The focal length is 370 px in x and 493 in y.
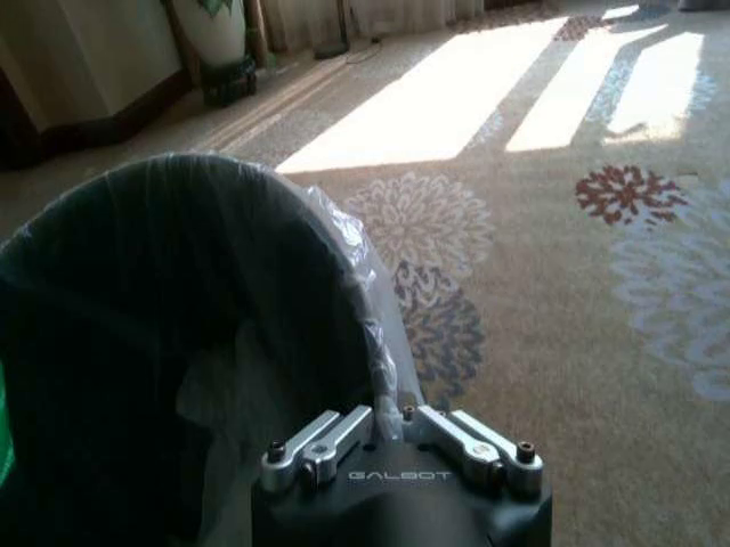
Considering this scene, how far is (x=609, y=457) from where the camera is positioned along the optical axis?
1.609 ft

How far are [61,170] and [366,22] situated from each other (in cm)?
166.5

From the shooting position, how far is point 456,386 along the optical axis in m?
0.603

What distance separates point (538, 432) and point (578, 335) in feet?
0.559

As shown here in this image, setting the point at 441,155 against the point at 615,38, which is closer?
the point at 441,155

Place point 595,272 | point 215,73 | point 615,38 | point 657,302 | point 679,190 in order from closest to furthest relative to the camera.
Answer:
point 657,302 < point 595,272 < point 679,190 < point 615,38 < point 215,73

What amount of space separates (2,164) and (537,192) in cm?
251.3

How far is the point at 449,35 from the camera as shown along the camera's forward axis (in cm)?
189.1

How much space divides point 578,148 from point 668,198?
9.84 inches

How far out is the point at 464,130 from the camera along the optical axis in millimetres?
1176

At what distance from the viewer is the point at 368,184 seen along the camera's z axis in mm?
1072

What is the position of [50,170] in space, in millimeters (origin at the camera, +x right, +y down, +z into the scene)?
(-1526, -397, 1761)

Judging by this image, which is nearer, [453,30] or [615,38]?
[615,38]

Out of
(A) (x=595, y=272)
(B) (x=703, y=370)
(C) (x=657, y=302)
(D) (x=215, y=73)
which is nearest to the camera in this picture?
(B) (x=703, y=370)

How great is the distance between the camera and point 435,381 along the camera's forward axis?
0.617 metres

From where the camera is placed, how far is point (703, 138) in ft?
2.957

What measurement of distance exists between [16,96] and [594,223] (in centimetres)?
240.1

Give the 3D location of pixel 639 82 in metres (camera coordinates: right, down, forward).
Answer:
(0.860, -0.471, 1.161)

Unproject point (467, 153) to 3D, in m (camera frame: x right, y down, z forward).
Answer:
(0.290, -0.279, 1.080)

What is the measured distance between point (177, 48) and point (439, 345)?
224.1cm

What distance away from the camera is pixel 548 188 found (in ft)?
2.940

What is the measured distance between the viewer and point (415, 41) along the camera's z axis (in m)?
1.929

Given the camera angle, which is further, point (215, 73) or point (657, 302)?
point (215, 73)
